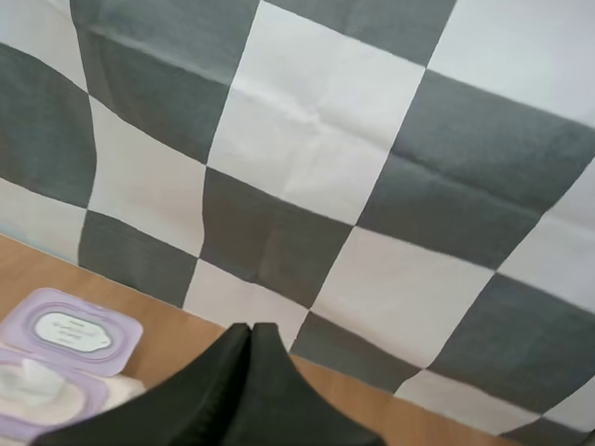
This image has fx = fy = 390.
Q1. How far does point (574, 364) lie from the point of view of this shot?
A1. About 42.6 cm

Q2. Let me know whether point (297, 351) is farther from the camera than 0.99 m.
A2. No

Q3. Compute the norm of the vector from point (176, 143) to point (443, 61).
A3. About 26.3 cm

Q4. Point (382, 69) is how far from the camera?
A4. About 34.2 cm

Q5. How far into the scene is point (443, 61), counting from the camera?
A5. About 33.2 cm

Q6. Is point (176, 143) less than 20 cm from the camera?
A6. No

